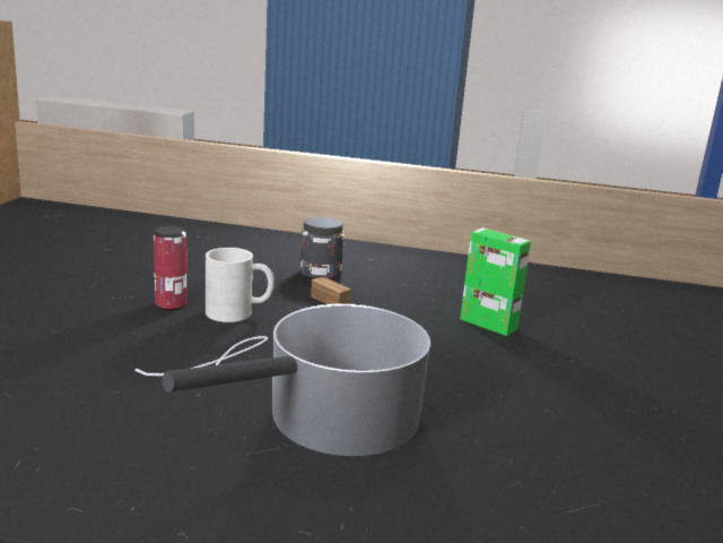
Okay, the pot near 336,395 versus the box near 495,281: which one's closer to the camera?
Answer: The closer one is the pot.
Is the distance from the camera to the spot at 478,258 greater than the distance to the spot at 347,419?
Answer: Yes
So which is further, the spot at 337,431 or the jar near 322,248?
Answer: Farther: the jar near 322,248
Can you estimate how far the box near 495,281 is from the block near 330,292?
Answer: Somewhere around 0.29 meters.
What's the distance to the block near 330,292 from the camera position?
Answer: Roughly 1.34 meters from the viewpoint.
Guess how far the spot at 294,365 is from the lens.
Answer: 0.89 meters or so.
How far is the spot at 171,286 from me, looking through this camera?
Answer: Somewhere near 1.26 meters.
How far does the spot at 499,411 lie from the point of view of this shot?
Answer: The camera is 1.04 meters from the spot at 499,411.
